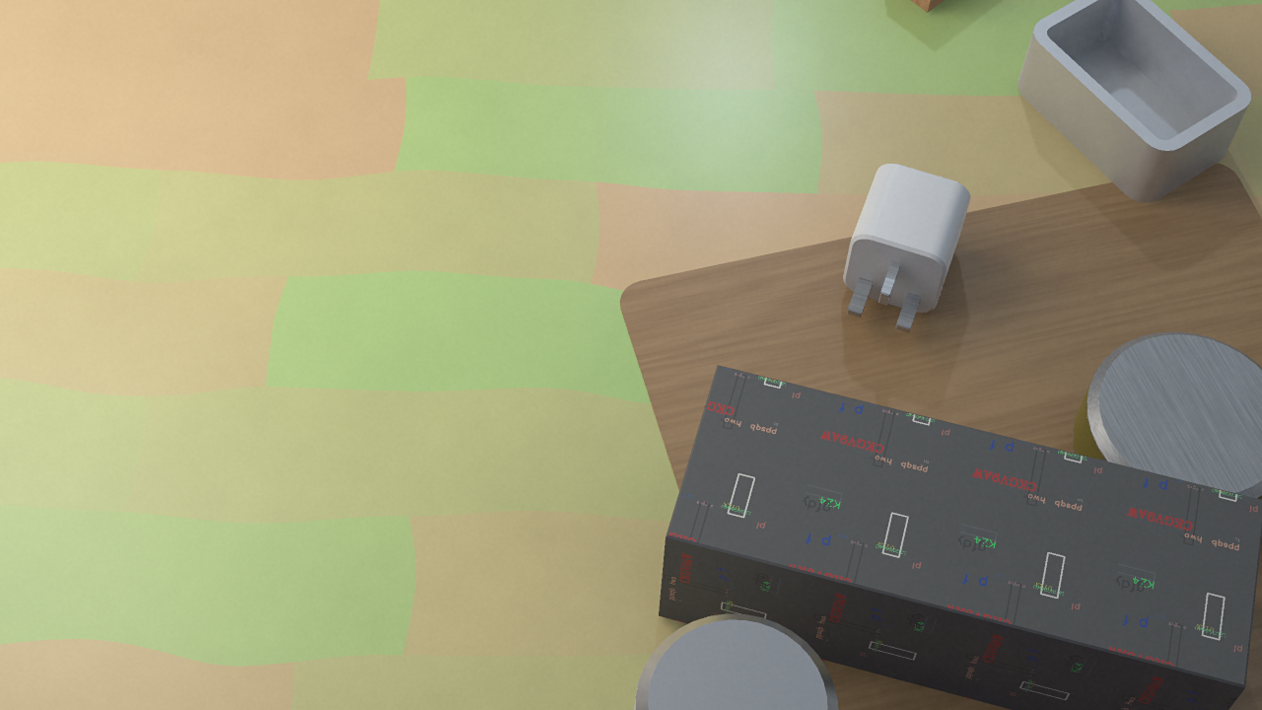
Need the camera-distance difference: the charger at (904, 241) minus the box at (961, 554).
A) 2.2 inches
B) 4.3 inches
B)
Please give distance of the spot at (1185, 634) from the charger at (904, 241).
A) 8.3 inches
B) 3.9 inches
A)
Identify whichever of the tray at (1143, 83) and the can at (1177, 411) lies farther from the camera.
A) the tray
B) the can
A)
Looking at this photo, what's the depth of the spot at (996, 635)?
A) 38.4 inches
B) 27.3 inches
C) 13.8 inches
D) 19.4 inches
B)
Please tell me the depth of the spot at (54, 2) as seen from the camera.
A) 18.7 inches
B) 71.4 inches
C) 36.6 inches
C)
How much distance separates the camera from the spot at (1185, 634)?
A) 14.8 inches
B) 26.9 inches
C) 49.2 inches
B)
Could you estimate how far the spot at (934, 194) is from the camera?
A) 124.7 inches
B) 32.4 inches
C) 16.5 inches
D) 63.5 inches
B)
